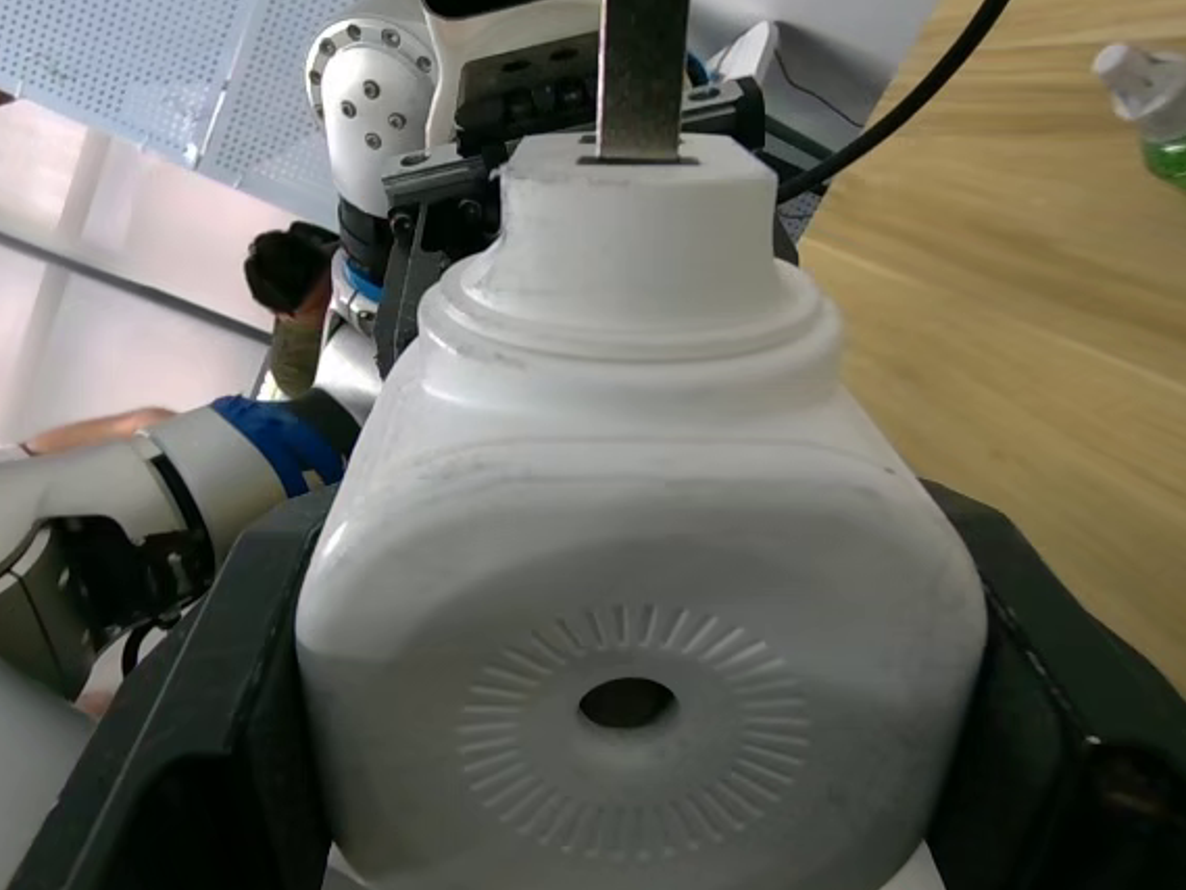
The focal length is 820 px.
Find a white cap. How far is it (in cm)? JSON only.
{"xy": [1153, 84], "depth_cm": 29.4}
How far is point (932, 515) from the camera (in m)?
0.06
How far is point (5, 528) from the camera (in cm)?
24.2
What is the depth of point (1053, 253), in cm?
37.3
